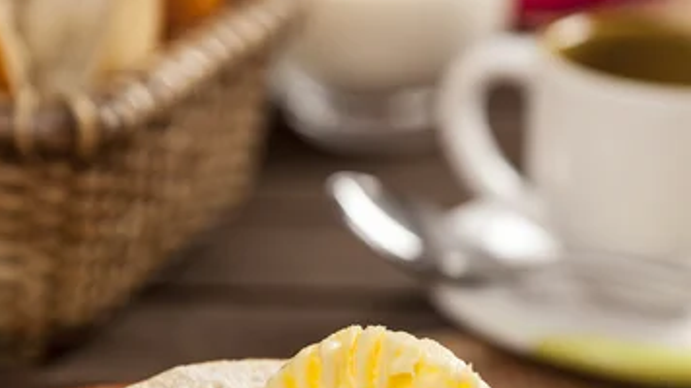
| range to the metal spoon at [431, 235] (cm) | 79.2 |
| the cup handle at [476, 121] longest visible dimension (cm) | 4.7 |
